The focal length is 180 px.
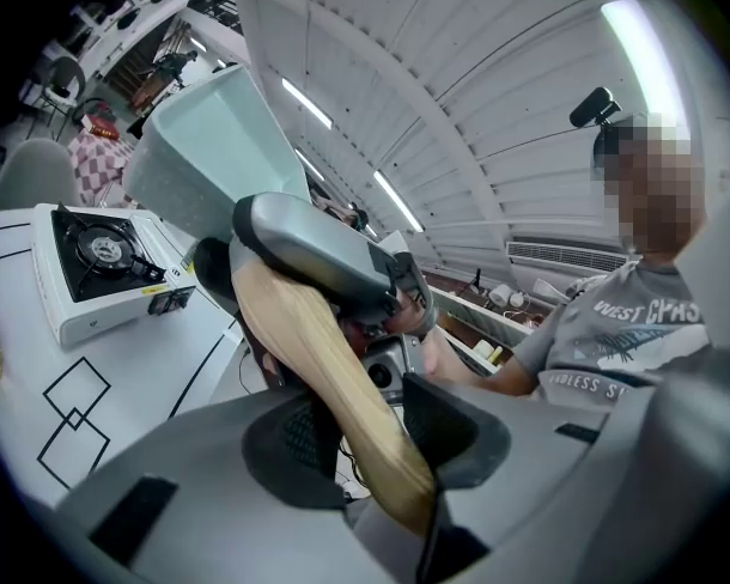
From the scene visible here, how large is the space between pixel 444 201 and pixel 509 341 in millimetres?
2145

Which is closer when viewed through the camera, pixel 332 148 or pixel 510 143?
pixel 510 143

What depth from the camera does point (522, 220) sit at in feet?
4.427

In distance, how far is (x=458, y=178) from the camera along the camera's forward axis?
187.6 centimetres

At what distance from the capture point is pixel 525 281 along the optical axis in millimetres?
1755

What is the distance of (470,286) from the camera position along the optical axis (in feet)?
7.208

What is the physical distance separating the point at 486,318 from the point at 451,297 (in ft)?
1.806

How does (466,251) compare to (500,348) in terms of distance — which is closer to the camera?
(500,348)

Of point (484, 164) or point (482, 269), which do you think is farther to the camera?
point (482, 269)

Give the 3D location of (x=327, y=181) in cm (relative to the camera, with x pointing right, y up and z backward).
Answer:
(-107.1, 308.8, -453.0)

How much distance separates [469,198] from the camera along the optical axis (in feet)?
6.512

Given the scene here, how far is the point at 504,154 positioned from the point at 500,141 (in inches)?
5.17

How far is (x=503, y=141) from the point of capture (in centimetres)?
106.9

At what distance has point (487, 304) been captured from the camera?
184.4cm

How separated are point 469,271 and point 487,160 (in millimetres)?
2425

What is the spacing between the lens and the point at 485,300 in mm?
1918

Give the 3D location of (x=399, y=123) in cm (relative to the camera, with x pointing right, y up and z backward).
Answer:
(42.0, 217.3, -179.5)
